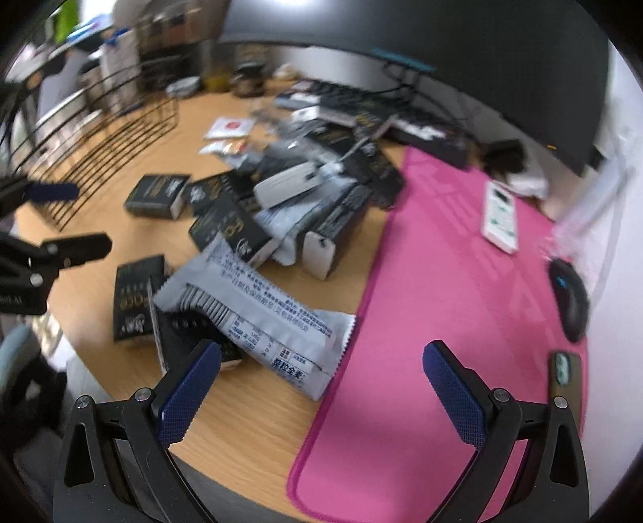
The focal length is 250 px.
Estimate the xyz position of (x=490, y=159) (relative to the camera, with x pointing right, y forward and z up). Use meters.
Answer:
(0.299, 0.328, 0.196)

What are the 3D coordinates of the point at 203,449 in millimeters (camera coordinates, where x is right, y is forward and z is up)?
(-76, 116, -115)

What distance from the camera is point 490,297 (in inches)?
7.67

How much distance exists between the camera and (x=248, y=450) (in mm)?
121

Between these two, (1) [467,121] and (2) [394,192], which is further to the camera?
(1) [467,121]

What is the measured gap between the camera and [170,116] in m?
0.32

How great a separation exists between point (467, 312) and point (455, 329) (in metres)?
0.02

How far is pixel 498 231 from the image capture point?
216 millimetres

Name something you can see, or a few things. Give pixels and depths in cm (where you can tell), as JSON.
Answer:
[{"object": "grey snack wrapper", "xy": [257, 317], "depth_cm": 12.7}, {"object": "phone", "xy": [565, 376]}, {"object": "pink mat", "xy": [434, 322], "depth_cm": 17.8}]

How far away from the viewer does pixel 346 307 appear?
0.18 metres

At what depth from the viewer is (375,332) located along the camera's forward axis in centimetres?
16.9

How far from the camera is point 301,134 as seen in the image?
8.71 inches

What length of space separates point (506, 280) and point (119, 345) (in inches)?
14.25

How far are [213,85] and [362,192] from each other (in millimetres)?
433

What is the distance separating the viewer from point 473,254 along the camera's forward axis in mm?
219

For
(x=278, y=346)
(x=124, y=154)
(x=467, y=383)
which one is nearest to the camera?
(x=467, y=383)

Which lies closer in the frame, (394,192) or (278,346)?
(278,346)

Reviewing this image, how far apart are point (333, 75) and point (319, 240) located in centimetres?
47.0
